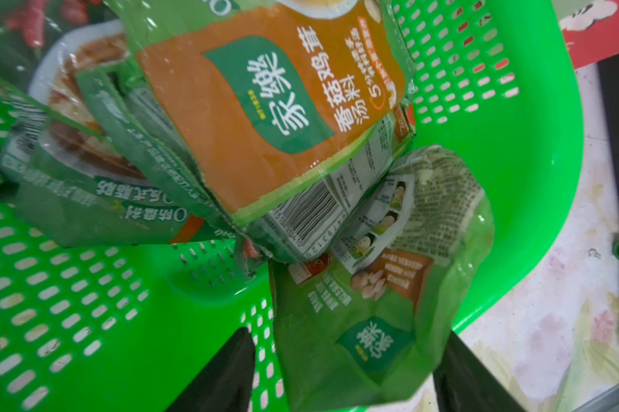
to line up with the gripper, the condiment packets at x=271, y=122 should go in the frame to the right.
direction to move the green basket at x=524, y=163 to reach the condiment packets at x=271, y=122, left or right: left
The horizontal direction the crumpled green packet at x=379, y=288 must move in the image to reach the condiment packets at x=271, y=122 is left.
